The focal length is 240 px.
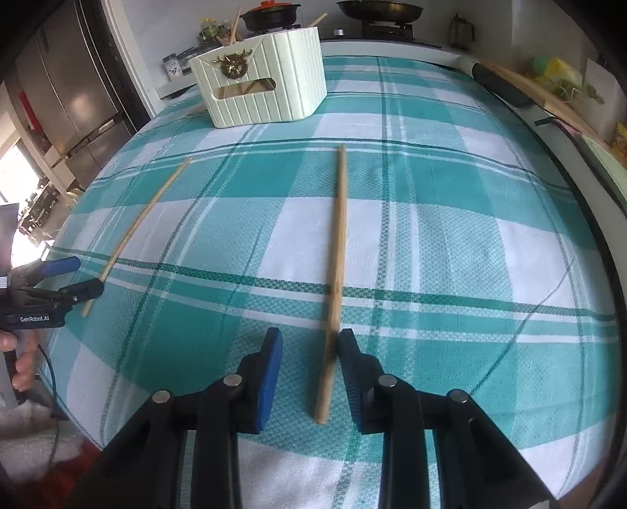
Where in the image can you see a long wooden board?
(549, 98)

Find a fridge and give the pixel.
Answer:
(70, 78)

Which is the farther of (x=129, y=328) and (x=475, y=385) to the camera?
(x=129, y=328)

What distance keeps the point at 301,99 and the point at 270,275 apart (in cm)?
23.4

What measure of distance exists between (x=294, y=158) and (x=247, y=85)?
0.138 m

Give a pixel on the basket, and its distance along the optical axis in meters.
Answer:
(266,90), 0.236 meters

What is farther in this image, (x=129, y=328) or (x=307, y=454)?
(x=129, y=328)

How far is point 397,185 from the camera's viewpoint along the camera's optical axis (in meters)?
0.183

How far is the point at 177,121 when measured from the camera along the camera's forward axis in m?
0.381

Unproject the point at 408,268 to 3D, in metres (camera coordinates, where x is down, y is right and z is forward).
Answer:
(-0.002, 0.064, 0.145)

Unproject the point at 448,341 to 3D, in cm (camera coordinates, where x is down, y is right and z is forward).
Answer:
(4.1, 7.9, 11.7)

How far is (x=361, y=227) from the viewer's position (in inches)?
6.55

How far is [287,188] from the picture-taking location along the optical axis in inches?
7.82

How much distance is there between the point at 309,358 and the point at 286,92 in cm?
28.6

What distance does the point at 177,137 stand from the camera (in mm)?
322

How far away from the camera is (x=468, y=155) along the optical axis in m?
0.196

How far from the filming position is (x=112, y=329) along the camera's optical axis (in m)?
0.151

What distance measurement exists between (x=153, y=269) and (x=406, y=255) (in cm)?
20.1

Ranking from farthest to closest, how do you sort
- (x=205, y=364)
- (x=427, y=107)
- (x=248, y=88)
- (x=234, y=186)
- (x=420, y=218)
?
(x=427, y=107) > (x=248, y=88) > (x=234, y=186) > (x=420, y=218) > (x=205, y=364)

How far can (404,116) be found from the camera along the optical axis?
0.249 m
